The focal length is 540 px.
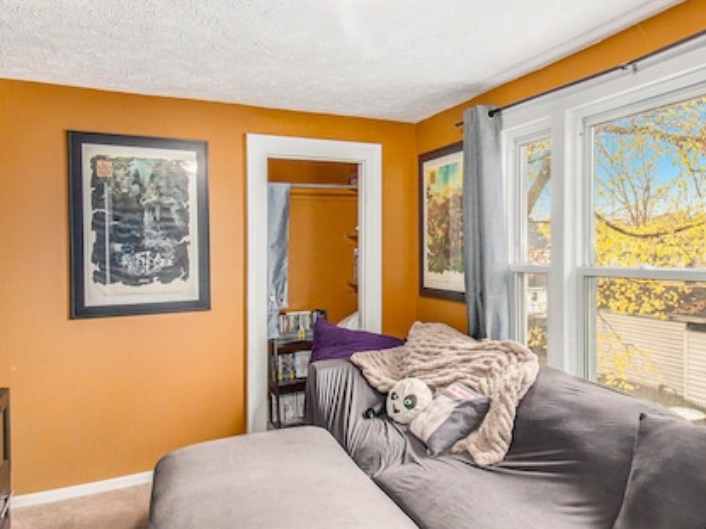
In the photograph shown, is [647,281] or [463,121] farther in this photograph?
[463,121]

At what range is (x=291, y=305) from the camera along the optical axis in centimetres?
490

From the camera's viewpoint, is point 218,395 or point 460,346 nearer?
point 460,346

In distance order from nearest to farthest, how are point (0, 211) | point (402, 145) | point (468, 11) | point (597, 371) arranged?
point (468, 11) < point (597, 371) < point (0, 211) < point (402, 145)

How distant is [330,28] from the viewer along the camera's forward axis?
7.70ft

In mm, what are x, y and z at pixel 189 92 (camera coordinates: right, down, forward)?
(-994, -1065, 3383)

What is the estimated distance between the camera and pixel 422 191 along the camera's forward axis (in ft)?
13.2

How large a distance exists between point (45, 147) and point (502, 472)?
9.85 ft

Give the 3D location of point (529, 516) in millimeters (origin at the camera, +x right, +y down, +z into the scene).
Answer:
(630, 887, 1891)

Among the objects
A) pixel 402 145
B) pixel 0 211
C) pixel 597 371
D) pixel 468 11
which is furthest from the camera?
pixel 402 145

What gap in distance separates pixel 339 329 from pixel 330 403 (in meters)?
0.64

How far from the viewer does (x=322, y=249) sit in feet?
16.3

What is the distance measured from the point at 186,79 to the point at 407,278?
2.08 m

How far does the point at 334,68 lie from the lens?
2894 millimetres

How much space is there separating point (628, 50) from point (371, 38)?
3.80 feet

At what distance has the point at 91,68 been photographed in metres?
2.96

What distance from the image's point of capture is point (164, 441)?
355 cm

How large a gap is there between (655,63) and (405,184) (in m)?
2.20

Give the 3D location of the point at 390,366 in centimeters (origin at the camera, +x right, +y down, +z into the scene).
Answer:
(23, 60, 319)

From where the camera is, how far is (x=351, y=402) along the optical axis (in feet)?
9.81

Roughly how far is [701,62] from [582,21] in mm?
535

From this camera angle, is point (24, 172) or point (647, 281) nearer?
point (647, 281)

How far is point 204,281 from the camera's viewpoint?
3568 mm
